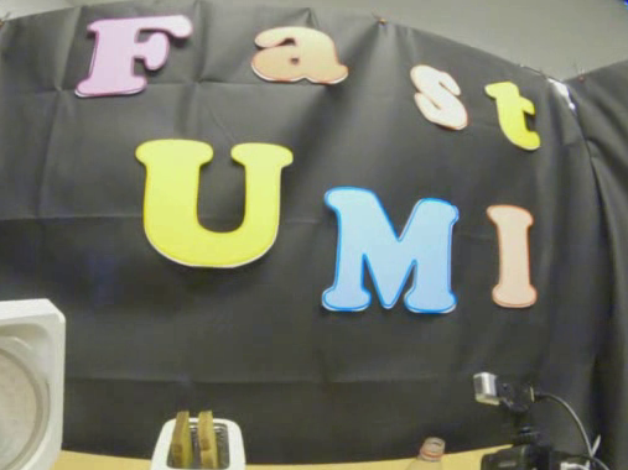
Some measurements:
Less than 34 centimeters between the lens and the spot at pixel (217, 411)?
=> no
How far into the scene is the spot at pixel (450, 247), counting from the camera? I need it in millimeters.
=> 1022 millimeters
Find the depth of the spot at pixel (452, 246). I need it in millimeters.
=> 1024 millimeters
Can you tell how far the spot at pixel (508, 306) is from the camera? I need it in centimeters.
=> 105.7 centimeters
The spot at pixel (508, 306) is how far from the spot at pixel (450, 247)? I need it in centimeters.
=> 28.1 centimeters
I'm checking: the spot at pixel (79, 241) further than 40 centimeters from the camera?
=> yes
